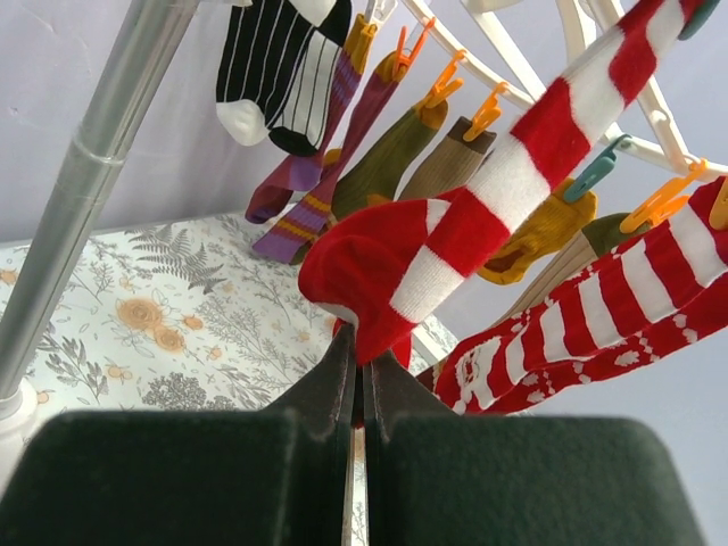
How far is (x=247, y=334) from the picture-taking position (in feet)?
1.762

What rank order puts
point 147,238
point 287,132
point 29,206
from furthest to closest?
1. point 147,238
2. point 29,206
3. point 287,132

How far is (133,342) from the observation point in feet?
1.454

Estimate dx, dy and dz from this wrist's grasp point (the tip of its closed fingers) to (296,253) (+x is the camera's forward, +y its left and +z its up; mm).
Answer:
(520, 100, 56)

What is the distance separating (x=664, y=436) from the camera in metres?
0.713

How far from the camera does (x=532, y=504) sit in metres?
0.030

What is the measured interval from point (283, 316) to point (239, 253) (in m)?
0.118

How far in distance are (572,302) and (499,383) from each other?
84 millimetres

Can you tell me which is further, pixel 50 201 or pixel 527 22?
pixel 527 22

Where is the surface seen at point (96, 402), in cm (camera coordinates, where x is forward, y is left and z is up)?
(38.3, 23.2, -10.7)

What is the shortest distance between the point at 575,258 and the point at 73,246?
387 mm

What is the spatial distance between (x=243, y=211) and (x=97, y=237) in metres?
0.249

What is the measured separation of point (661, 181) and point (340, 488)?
29.90 inches

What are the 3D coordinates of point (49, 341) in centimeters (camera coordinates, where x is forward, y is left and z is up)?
(39.5, 28.2, -5.7)

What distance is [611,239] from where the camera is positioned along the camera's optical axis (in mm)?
388

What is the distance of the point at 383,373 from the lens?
0.099 m

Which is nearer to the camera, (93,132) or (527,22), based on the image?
(93,132)

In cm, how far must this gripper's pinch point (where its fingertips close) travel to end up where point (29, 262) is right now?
20.8

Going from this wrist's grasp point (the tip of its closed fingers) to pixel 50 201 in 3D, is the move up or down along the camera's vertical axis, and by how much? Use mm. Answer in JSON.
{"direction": "up", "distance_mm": 58}

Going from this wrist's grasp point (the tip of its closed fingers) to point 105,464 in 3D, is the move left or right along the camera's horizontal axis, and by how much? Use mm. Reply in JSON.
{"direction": "left", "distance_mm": 18}

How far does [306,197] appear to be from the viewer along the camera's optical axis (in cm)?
59.6

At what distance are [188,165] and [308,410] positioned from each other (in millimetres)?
586

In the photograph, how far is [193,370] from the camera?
1.510ft

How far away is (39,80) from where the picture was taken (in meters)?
0.385

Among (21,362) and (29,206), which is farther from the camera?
(29,206)

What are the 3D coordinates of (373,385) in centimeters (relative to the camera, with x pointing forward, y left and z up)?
(9.2, -0.2, -2.2)

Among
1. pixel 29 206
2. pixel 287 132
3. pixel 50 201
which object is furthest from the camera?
pixel 29 206
